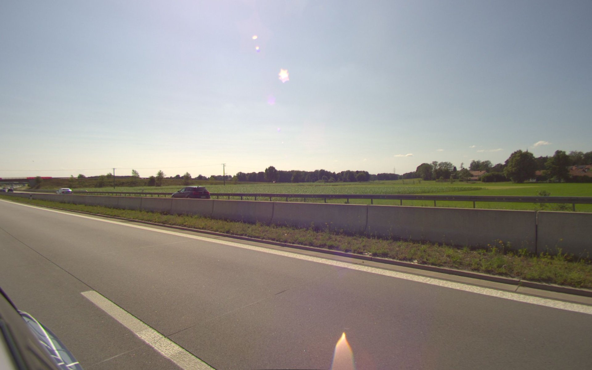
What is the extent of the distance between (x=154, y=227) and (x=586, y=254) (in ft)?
41.5

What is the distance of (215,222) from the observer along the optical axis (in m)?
11.6

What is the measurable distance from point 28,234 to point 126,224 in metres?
3.17

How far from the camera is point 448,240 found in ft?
21.6

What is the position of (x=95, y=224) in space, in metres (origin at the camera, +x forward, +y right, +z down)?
(13.32, -8.51, 1.69)

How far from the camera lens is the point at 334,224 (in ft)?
28.3

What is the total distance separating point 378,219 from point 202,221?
702cm

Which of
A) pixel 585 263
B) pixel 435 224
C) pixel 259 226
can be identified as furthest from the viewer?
pixel 259 226

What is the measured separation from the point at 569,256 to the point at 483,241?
51.4 inches

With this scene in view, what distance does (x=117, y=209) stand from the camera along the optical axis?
18975 millimetres

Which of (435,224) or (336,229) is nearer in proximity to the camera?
(435,224)

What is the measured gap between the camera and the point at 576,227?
17.7 feet

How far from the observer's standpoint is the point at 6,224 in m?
13.4

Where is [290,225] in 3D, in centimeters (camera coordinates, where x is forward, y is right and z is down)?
(960, -1, 127)

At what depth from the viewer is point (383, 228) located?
7684 mm

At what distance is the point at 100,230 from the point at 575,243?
13.4 meters

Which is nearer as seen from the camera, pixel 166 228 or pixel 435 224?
pixel 435 224

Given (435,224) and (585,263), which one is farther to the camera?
(435,224)

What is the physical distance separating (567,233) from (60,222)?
58.5 ft

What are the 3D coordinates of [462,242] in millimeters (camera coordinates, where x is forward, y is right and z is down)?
(6427, 3583, 1188)

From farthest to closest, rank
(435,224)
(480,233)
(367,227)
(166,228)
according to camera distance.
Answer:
(166,228) > (367,227) > (435,224) > (480,233)

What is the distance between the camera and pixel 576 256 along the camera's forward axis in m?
5.18

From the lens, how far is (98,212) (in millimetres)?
18616
